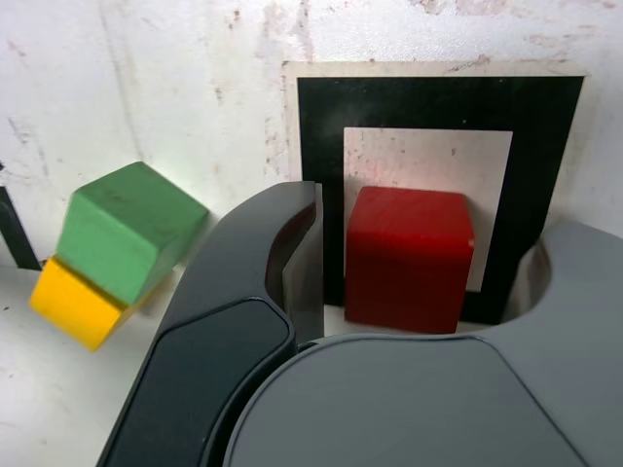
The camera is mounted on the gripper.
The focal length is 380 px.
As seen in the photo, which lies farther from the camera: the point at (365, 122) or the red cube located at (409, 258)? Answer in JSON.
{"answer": "point at (365, 122)"}
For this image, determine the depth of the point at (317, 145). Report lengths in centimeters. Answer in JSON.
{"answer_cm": 15.3}
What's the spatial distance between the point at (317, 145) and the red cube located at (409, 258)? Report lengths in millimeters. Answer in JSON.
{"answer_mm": 61}
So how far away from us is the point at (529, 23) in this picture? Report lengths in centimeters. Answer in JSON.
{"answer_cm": 11.8}
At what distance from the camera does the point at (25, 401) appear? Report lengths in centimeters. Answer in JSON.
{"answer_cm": 31.0}
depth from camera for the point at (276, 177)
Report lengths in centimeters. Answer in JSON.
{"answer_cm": 16.4}
